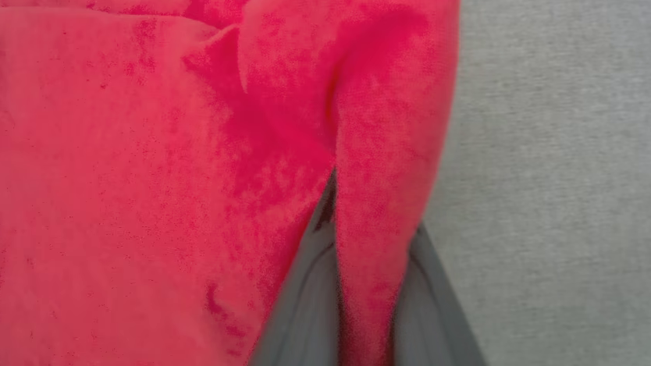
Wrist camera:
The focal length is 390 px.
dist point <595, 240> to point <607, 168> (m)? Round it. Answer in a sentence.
The estimated distance from point <607, 168> to point <595, 240> is 0.03 metres.
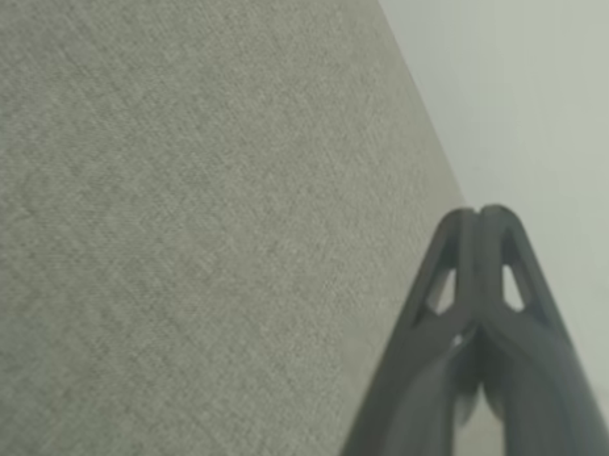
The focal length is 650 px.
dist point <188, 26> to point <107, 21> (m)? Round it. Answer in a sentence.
The estimated distance from point <107, 21> to point <188, 26> is 0.04 metres.
